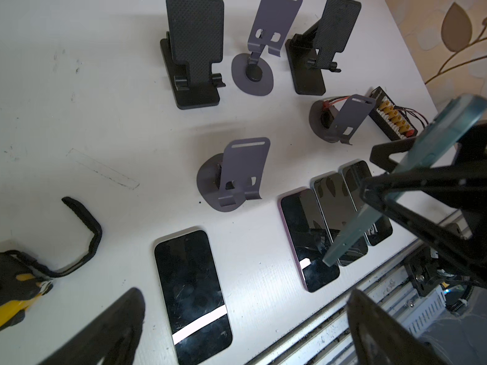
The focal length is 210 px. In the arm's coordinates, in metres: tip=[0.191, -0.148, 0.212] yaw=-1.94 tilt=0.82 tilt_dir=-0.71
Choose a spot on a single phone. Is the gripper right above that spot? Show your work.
Single phone: at (191, 294)
Spot straight below the gripper: (193, 269)
Offset right in the image ≈ 0.000 m
Offset up in the image ≈ -0.029 m
Image right, in the arm's axes = (cos(yaw), sin(yaw)) = (cos(-1.94), sin(-1.94)) = (-0.361, -0.933)
Image up, in the arm's axes = (-sin(yaw), cos(yaw)) = (0.933, -0.361)
Move = offset right × image right + offset up × image up = 0.000 × (-0.361, -0.933) + (-0.029) × (0.933, -0.361) = (-0.027, 0.010) m
New position = tip + move = (0.191, -0.148) + (-0.027, 0.010) = (0.164, -0.138) m
Distance to move = √((-0.027)² + 0.010²) = 0.029 m
Lined up (within 0.02 m)? 0.029 ≥ 0.02, so no
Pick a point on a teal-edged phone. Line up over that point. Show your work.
Teal-edged phone: at (430, 145)
Spot straight below the gripper: (193, 269)
Offset right in the image ≈ 0.098 m
Offset up in the image ≈ 0.073 m
Image right, in the arm's axes = (cos(yaw), sin(yaw)) = (cos(-1.94), sin(-1.94)) = (-0.361, -0.933)
Image up, in the arm's axes = (-sin(yaw), cos(yaw)) = (0.933, -0.361)
Move = offset right × image right + offset up × image up = 0.098 × (-0.361, -0.933) + 0.073 × (0.933, -0.361) = (0.033, -0.118) m
New position = tip + move = (0.191, -0.148) + (0.033, -0.118) = (0.224, -0.266) m
Distance to move = √(0.033² + (-0.118)²) = 0.123 m
Already lined up (within 0.02 m)? 0.123 ≥ 0.02, so no
